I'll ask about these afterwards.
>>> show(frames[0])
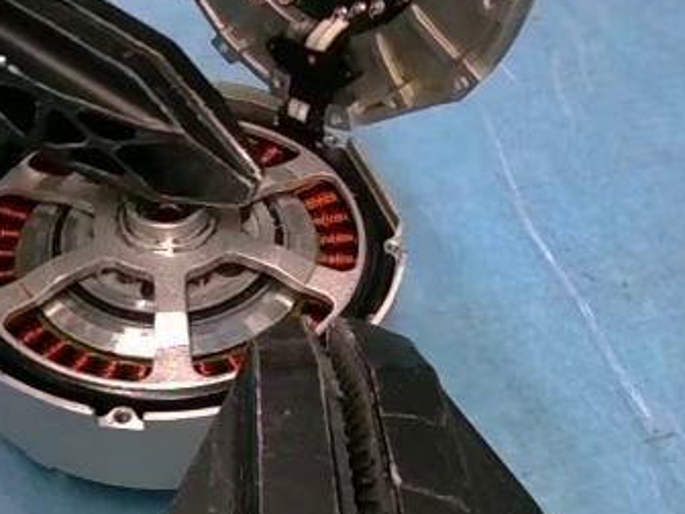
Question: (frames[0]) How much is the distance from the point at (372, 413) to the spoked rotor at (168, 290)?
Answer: 8 centimetres

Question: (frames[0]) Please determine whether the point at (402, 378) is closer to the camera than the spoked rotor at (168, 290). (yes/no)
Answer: yes

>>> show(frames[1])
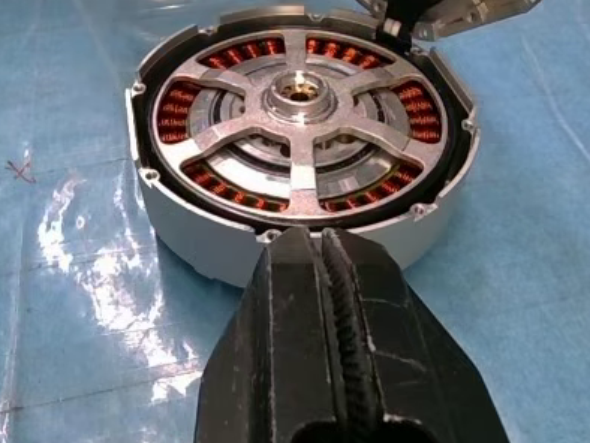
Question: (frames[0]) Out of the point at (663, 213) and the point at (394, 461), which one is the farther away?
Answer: the point at (663, 213)

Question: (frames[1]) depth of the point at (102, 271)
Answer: 16 centimetres

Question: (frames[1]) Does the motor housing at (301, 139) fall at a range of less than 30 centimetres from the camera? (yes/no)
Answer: yes

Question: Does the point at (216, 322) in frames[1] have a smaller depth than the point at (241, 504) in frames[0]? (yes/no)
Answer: no

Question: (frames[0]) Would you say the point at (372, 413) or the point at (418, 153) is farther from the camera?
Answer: the point at (418, 153)

